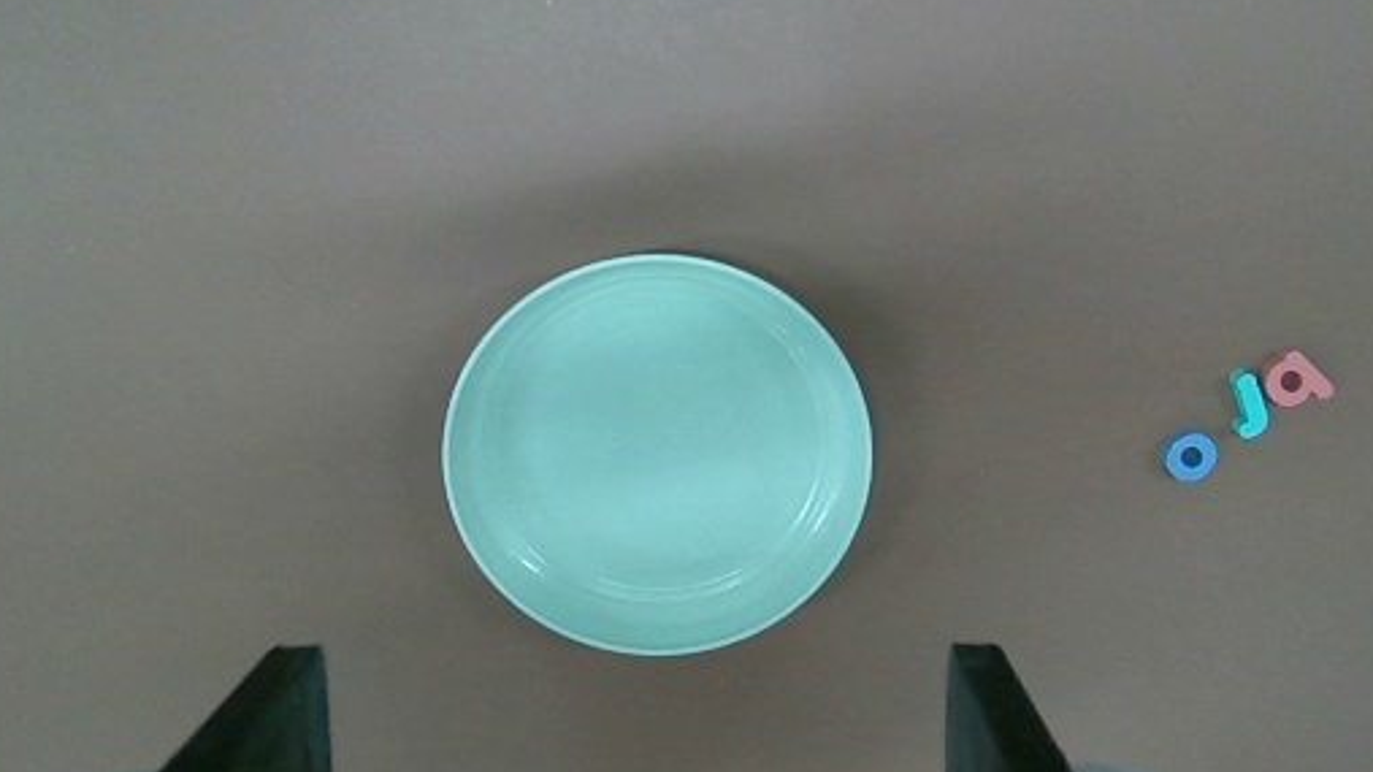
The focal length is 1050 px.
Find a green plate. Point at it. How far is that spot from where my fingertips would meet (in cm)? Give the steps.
Where the fingertips would meet: pixel (641, 668), depth ≈ 16.4 cm
Green plate: pixel (659, 437), depth ≈ 50.7 cm
Ahead = object depth - fingertip depth = 50.7 - 16.4 = 34.3 cm
Right of the fingertips ≈ -1.3 cm
Down from the fingertips ≈ 1.8 cm
Straight-line distance = √(ahead² + right² + down²) = √(34.3² + (-1.3)² + 1.8²) = 34.4 cm
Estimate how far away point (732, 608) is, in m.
0.514
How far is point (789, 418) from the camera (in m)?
0.503
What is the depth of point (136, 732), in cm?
54.2
